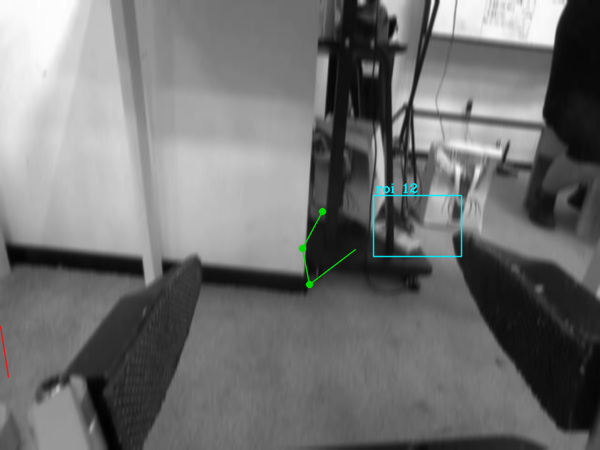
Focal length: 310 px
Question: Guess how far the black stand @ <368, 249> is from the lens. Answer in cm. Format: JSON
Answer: {"estimate_cm": 103.4}

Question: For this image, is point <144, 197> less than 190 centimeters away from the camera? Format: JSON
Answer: {"estimate": true}

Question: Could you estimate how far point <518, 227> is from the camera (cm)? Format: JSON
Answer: {"estimate_cm": 160.0}

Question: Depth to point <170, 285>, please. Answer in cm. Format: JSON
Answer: {"estimate_cm": 9.2}

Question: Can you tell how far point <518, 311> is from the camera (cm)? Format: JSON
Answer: {"estimate_cm": 8.3}

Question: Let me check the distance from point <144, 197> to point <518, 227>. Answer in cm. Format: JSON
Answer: {"estimate_cm": 176.2}

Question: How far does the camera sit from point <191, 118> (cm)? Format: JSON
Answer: {"estimate_cm": 79.5}

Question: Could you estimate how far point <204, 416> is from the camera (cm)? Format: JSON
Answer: {"estimate_cm": 58.5}

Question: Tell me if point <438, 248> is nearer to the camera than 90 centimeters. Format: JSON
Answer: {"estimate": false}

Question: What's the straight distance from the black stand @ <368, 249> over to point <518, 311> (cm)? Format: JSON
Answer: {"estimate_cm": 96.7}

